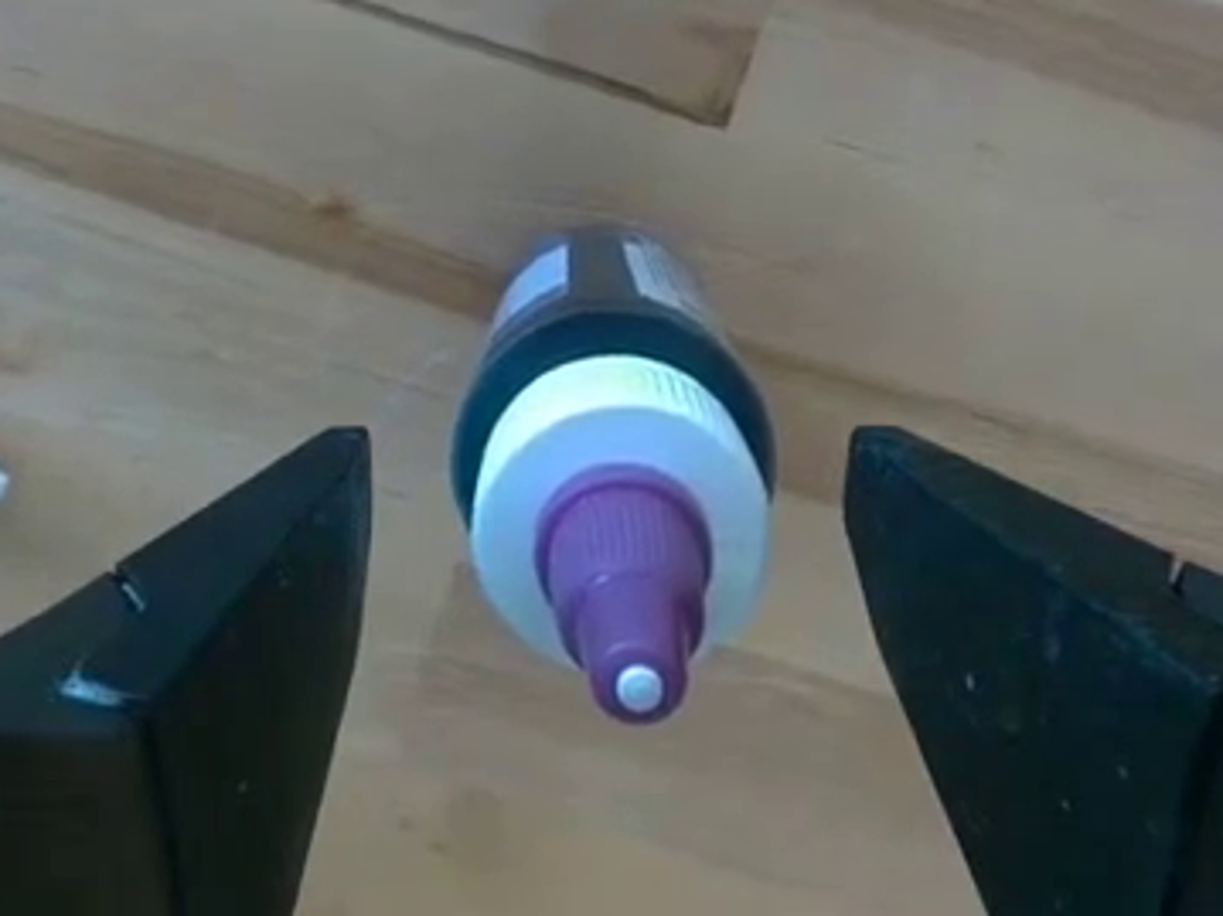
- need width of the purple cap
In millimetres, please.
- 12 mm
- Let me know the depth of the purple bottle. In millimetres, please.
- 94 mm
